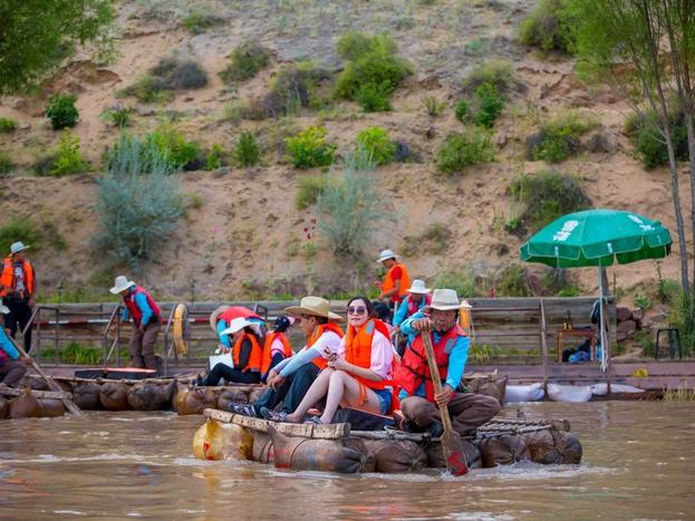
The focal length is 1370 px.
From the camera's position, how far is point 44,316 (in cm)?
2848

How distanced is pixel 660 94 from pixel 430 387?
15064 millimetres

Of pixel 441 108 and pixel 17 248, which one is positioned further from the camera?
pixel 441 108

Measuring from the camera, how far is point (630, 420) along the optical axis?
18280 mm

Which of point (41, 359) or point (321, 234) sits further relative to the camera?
point (321, 234)

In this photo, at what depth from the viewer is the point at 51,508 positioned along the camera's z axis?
33.9ft

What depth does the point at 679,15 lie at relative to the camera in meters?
26.0

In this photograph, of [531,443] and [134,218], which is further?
[134,218]

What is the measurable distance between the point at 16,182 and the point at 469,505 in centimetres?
2570

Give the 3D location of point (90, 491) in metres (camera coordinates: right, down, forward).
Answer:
(-2.13, 1.92, 11.37)

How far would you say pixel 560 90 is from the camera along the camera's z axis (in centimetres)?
3820

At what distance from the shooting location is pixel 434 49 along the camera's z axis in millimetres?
40459

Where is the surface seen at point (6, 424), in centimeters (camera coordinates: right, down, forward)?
(-456, 219, 1829)

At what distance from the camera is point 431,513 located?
10.3m

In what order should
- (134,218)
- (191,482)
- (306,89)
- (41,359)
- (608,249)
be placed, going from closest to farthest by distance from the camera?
1. (191,482)
2. (608,249)
3. (41,359)
4. (134,218)
5. (306,89)

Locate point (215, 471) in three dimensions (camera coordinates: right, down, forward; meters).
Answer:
(-1.24, 1.98, 12.90)

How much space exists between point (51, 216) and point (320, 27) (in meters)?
13.1

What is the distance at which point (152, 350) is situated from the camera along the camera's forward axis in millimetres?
23506

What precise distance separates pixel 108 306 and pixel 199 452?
47.1 feet

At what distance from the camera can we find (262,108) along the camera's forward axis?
3801 centimetres

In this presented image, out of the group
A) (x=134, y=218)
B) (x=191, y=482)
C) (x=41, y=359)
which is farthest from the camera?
(x=134, y=218)

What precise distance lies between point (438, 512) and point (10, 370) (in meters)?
10.7

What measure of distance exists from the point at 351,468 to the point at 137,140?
21486 mm
